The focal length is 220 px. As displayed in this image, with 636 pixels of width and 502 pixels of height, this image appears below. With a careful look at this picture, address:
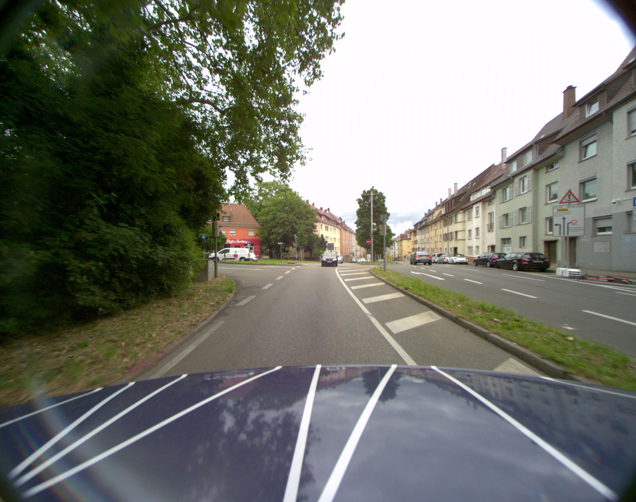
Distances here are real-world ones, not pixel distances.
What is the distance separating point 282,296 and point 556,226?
52.1 ft

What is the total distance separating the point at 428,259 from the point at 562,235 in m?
12.9

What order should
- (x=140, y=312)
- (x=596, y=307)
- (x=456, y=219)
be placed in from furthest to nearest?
1. (x=456, y=219)
2. (x=596, y=307)
3. (x=140, y=312)

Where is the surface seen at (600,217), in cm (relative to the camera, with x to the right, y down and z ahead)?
(1851, -240, 1473)

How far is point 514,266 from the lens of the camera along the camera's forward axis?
16.9m

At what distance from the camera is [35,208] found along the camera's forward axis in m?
3.45

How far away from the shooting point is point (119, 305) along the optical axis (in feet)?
16.6

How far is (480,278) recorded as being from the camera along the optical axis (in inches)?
527

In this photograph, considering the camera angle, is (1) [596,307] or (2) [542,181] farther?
(2) [542,181]

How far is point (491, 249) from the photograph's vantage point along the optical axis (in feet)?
96.0

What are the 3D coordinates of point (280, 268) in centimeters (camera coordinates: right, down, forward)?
(-356, 138, 2035)

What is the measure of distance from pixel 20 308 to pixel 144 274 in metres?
2.08

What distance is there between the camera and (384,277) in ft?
42.9

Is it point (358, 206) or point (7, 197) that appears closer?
point (7, 197)

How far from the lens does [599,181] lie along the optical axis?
14721 millimetres

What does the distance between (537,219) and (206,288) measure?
27548mm

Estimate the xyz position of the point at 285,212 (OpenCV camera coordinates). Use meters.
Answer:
(-6.18, -7.61, 41.17)

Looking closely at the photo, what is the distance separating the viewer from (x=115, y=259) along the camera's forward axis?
14.3 ft

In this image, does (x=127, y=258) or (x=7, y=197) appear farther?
(x=127, y=258)

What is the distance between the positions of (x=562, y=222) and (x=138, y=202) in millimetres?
19772

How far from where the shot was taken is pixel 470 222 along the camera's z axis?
118 ft

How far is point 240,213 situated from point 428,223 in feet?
155

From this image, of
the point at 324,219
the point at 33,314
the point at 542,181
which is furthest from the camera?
the point at 324,219
